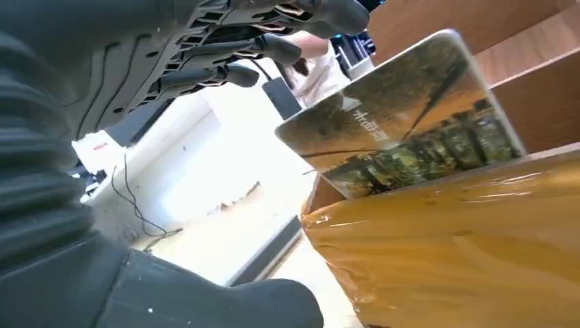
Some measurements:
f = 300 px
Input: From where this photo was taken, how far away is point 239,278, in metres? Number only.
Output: 0.216
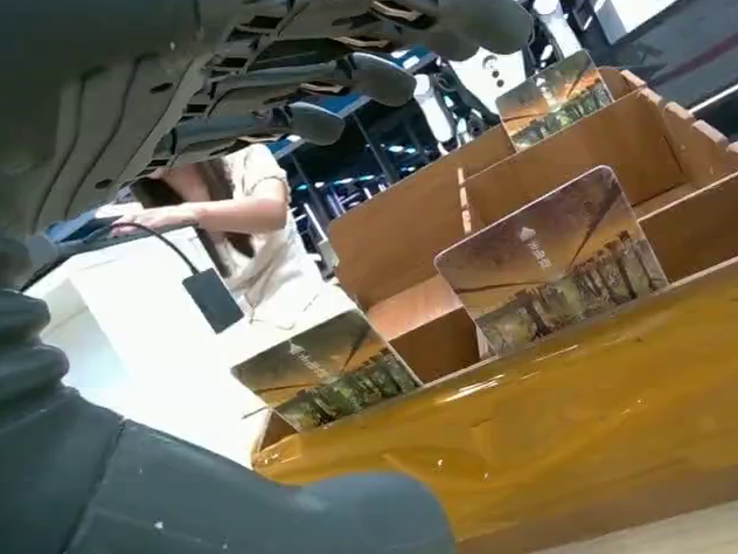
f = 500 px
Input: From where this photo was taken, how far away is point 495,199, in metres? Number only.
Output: 0.260
